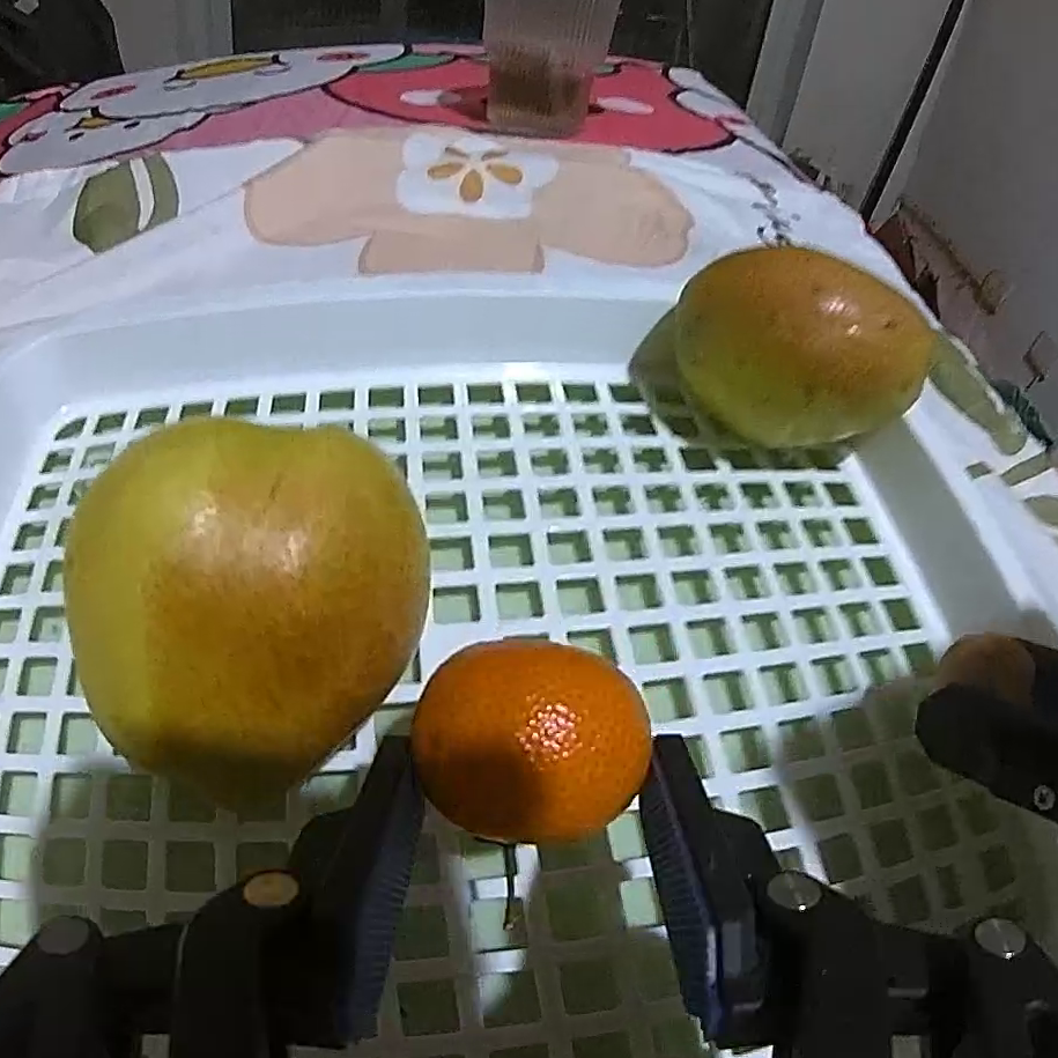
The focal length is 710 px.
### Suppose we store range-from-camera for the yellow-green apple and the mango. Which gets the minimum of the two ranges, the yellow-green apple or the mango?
The yellow-green apple

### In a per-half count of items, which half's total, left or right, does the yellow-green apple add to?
Left

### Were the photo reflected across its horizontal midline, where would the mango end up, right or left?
Right

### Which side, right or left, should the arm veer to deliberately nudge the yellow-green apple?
Left

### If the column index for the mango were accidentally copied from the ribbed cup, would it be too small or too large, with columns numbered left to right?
Too small

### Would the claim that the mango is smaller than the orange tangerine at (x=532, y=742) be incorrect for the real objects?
Yes

